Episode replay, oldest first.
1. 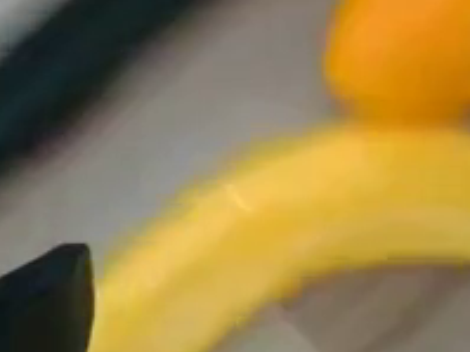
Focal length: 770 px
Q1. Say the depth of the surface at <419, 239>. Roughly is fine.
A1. ~17 cm

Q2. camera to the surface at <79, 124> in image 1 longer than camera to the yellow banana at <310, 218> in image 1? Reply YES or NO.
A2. YES

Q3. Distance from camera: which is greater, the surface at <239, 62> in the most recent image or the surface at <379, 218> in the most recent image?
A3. the surface at <239, 62> in the most recent image

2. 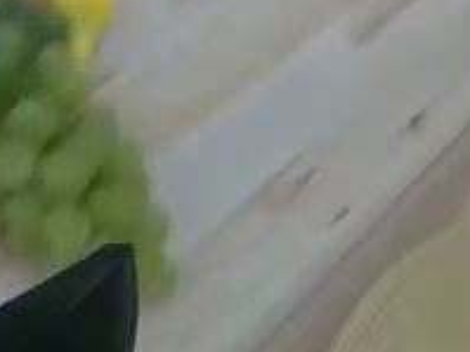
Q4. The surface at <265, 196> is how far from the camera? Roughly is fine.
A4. ~37 cm

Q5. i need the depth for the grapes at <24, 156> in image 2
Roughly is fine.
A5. ~28 cm

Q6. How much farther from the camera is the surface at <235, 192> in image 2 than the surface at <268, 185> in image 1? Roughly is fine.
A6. 20 cm

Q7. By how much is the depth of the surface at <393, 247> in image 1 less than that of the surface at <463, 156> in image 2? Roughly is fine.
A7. 27 cm

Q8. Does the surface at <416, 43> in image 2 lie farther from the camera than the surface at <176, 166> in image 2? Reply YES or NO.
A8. YES

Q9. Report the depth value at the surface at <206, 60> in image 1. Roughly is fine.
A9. ~21 cm

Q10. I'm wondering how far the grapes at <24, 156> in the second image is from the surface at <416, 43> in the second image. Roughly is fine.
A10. ~25 cm

